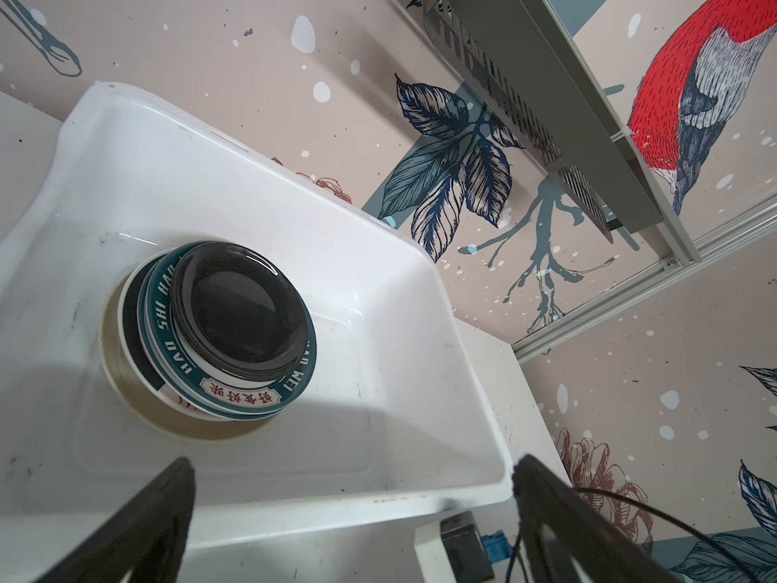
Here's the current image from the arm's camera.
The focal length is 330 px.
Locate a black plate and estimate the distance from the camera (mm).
242,312, 342 millimeters

